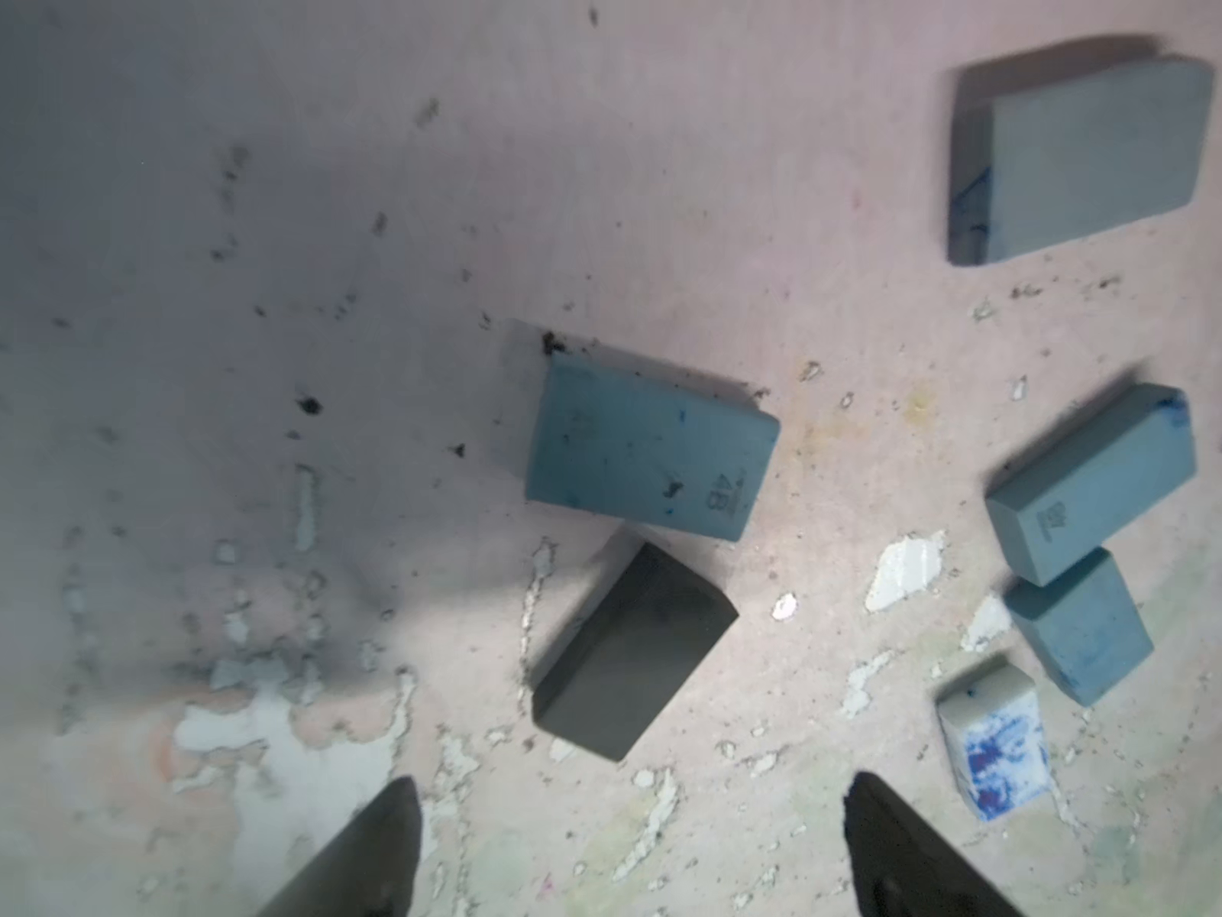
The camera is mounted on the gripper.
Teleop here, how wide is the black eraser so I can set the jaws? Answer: 2.7 cm
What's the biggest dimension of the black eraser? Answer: 4.4 cm
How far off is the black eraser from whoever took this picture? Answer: 10.6 cm
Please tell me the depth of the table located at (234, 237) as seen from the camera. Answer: 7.5 cm
